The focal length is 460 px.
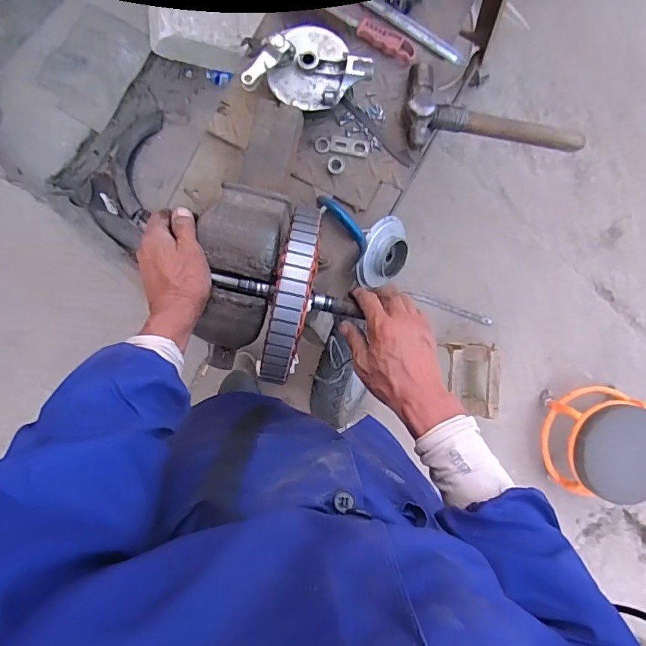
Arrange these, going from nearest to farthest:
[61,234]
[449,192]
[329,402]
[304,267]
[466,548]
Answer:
1. [466,548]
2. [304,267]
3. [329,402]
4. [61,234]
5. [449,192]

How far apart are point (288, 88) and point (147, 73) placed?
3.020 feet

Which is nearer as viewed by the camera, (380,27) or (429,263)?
(380,27)

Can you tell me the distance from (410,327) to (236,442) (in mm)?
229

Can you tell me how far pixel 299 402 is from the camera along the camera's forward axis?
1396 millimetres

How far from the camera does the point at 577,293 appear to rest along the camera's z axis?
1541 mm

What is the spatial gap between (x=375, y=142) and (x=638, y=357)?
140.1 cm

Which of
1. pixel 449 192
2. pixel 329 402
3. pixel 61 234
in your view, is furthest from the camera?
pixel 449 192

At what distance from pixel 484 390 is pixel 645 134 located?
3.885ft

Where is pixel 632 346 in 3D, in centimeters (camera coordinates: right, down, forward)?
(107.2, 8.2, 158.5)

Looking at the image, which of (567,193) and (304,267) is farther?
(567,193)

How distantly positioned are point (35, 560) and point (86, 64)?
4.710 ft

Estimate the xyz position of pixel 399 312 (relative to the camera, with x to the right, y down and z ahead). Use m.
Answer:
(0.081, -0.012, 0.489)

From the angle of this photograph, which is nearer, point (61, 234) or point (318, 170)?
point (318, 170)

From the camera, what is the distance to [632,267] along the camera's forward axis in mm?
1592

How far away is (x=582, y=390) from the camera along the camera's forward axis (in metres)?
1.475

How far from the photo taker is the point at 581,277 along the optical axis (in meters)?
1.546

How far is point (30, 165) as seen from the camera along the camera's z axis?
4.135ft

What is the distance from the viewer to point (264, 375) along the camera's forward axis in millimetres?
486

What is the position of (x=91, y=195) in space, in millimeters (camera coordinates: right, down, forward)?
(-704, -389, 1391)

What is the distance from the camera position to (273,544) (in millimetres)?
284

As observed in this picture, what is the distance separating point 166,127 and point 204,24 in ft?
1.139

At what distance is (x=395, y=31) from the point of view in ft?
2.337
